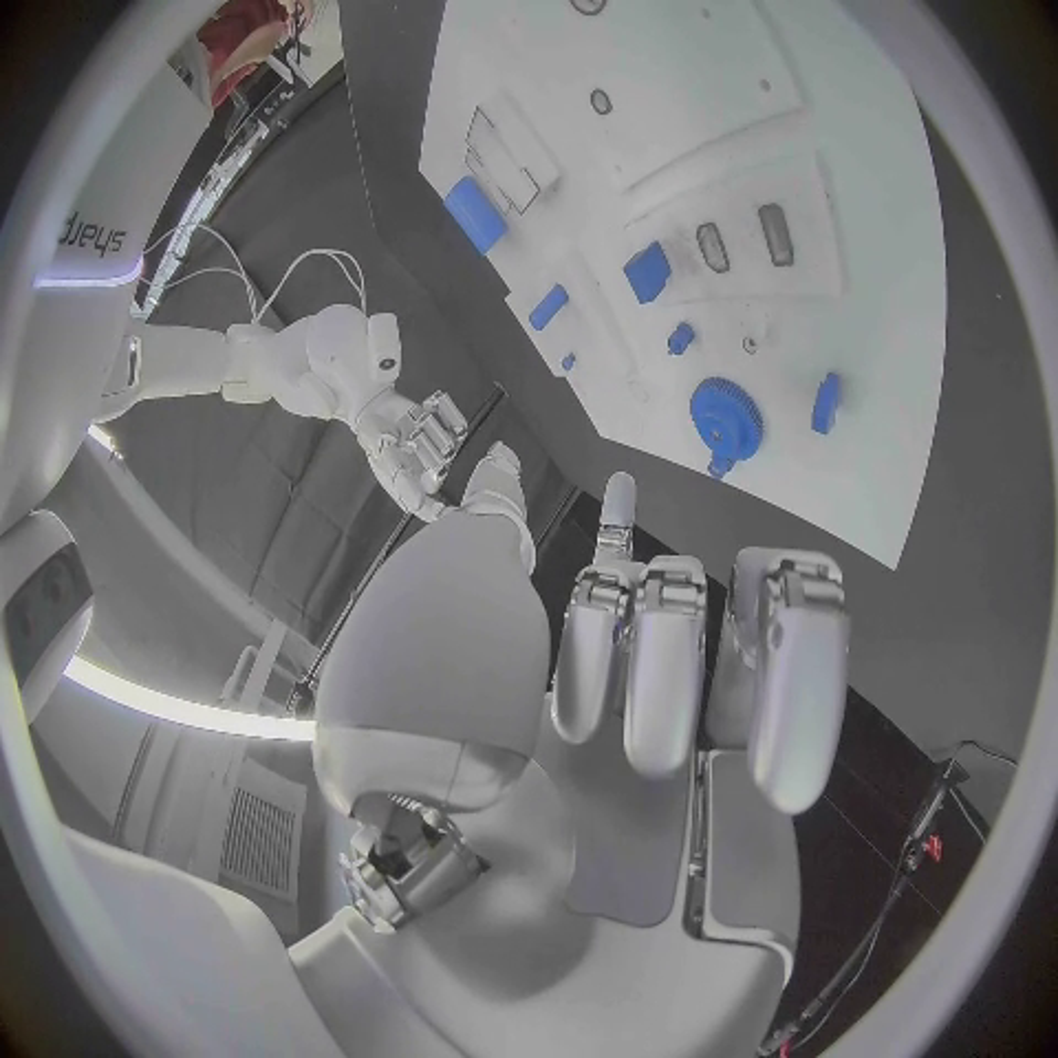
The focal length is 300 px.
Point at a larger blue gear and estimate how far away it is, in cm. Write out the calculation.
Position in the image: (728, 419)
Endpoints: (715, 378), (739, 458)
Apparent size = √((739 - 715)² + (458 - 378)²) = 84 px
Real size ≈ 5.4 cm
Depth = focal length × real size / apparent size = 300 × 5.4 / 84 = 19.3 cm
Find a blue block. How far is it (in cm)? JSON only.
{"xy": [468, 203], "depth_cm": 20.8}
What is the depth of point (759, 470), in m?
0.207
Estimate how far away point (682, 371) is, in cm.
21.2
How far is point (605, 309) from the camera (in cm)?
22.4
